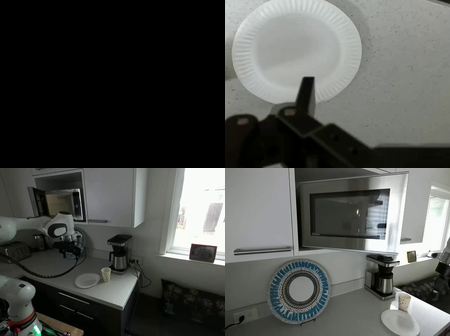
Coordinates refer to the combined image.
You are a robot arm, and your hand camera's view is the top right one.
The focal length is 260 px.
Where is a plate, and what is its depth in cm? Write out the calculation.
Position in the image: (297, 46)
Edge pixels: (231, 50), (361, 47)
Span in the image = sqrt((361 - 231)^2 + (50 - 47)^2) = 130 px
Physical span: about 22.3 cm
Depth = focal length * physical span / span in the image = 260 * 22.3 / 130 = 44.6 cm
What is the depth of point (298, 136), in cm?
10.0
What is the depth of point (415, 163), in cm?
8.8
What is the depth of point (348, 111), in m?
0.567
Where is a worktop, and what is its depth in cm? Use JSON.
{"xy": [407, 57], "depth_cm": 51.1}
